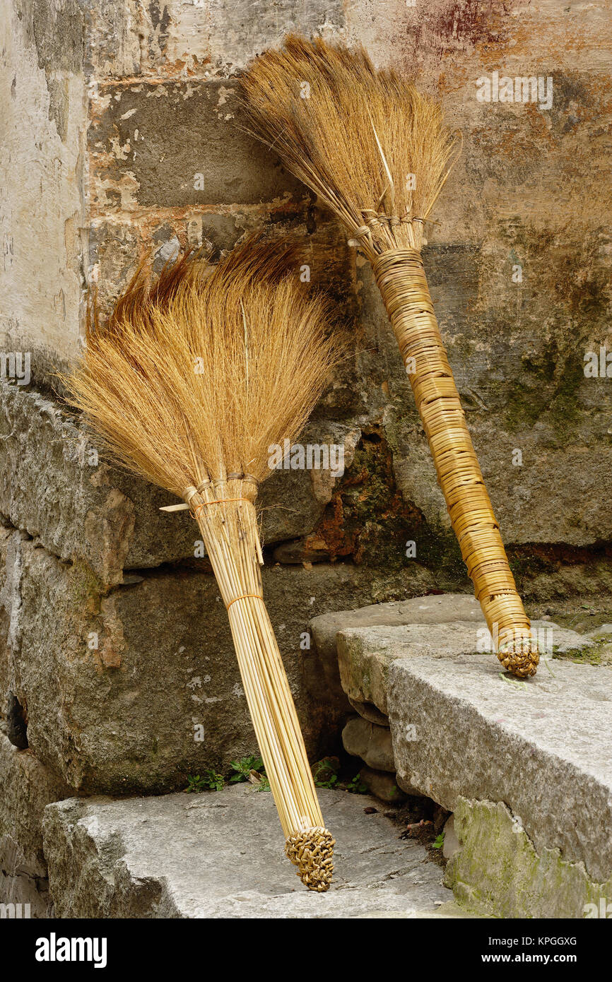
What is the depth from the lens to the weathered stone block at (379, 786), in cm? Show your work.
Edge pixels: (361, 782), (403, 793)
Real size parallel to the image plane ≈ 11.4 cm
Size in the image = √((403 - 361)² + (793 - 782)²) = 43 px
Focal length ≈ 1080 px
Distance from the camera = focal length × real size / size in the image = 1080 × 11.4 / 43 = 286.3 cm
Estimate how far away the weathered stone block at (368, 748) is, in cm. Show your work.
Edge pixels: (349, 720), (394, 772)
Real size parallel to the image plane ≈ 17.9 cm
Size in the image = √((394 - 349)² + (772 - 720)²) = 69 px
Distance from the camera = focal length × real size / size in the image = 1080 × 17.9 / 69 = 280.2 cm
